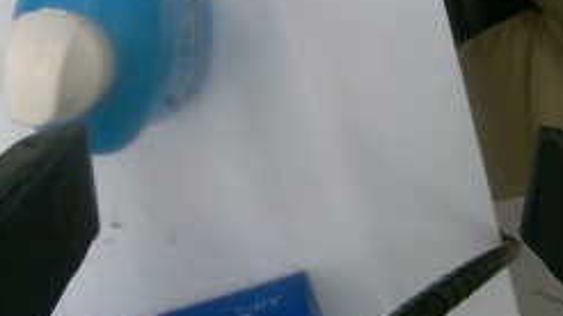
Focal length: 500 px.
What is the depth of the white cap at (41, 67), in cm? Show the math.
Physical span ≈ 2.9 cm
Edge pixels: (3, 67), (113, 67)
Span in the image = 113 - 3 = 110 px
Distance from the camera = focal length * physical span / span in the image = 500 * 2.9 / 110 = 13.2 cm
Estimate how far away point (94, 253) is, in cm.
35.4
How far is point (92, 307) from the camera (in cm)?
36.1
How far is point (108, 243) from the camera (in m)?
0.353
